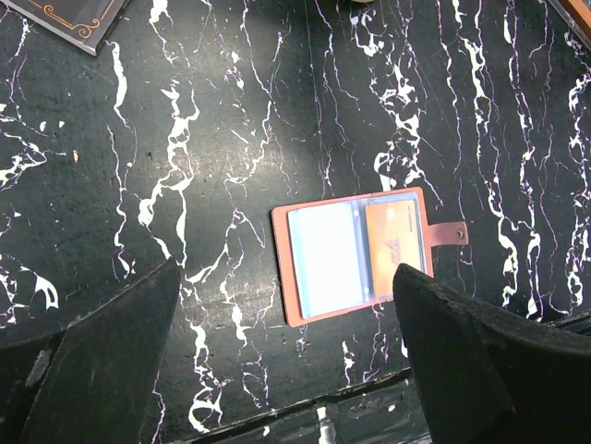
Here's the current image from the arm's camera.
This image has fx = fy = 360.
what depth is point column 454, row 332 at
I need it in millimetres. About 93 millimetres.
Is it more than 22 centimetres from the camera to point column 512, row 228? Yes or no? Yes.
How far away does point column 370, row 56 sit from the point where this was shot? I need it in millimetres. Point column 370, row 56 sits about 344 millimetres away.
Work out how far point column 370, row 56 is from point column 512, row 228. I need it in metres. That's roughly 0.25 metres.
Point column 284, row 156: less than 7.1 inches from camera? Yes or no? No.
